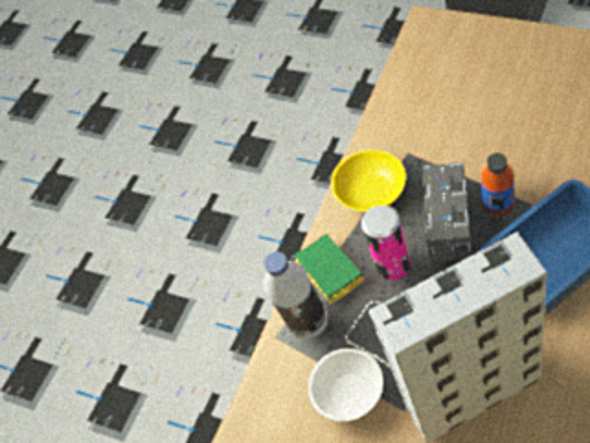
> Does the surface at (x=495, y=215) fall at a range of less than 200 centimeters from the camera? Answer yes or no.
yes
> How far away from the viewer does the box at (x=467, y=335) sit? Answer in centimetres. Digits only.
81.3
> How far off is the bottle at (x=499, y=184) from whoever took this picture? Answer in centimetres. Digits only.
111.8
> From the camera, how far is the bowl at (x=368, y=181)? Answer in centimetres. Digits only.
127.5
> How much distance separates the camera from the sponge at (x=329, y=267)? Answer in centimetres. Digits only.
118.0
